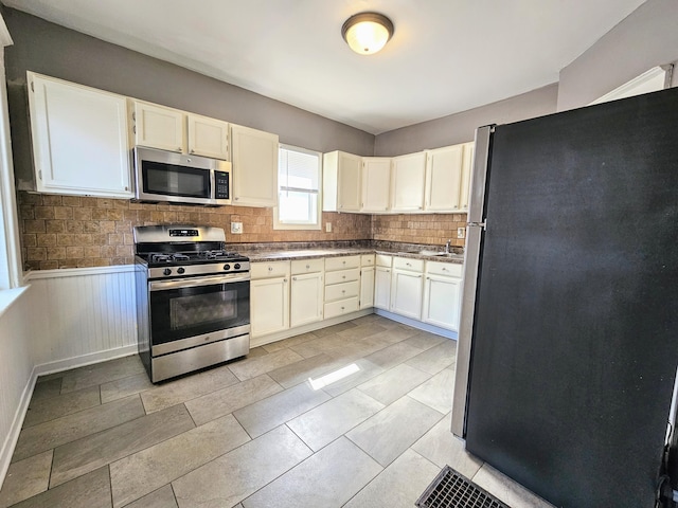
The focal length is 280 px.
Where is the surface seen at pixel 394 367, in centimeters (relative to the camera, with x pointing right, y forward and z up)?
(50, 258, -103)

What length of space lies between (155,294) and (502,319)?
231 centimetres

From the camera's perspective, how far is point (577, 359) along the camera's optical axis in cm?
122

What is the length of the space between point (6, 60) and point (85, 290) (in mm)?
1745

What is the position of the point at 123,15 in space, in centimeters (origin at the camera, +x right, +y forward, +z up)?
(-155, 205, 172)

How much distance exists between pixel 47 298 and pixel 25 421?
0.91 metres

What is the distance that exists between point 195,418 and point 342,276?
213 centimetres

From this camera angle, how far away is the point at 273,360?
2.67m

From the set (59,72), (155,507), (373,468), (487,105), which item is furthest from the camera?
(487,105)

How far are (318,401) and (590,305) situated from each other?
1.71 meters

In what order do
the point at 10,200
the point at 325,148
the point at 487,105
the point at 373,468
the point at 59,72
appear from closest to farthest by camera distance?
the point at 373,468, the point at 10,200, the point at 59,72, the point at 487,105, the point at 325,148

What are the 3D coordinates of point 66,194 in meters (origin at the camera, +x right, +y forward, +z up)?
(-2.03, 2.12, 0.45)

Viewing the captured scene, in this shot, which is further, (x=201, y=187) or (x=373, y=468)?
(x=201, y=187)

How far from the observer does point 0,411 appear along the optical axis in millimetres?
1436

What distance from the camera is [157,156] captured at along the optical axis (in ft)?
7.63

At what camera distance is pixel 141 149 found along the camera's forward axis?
88.6 inches

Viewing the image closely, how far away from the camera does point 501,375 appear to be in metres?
1.47

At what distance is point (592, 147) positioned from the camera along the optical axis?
1.14m

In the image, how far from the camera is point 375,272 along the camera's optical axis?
13.0 ft

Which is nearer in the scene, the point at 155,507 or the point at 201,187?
the point at 155,507

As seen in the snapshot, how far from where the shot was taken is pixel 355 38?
6.81 feet

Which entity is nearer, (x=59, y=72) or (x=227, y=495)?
(x=227, y=495)

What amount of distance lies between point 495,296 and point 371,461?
1120mm
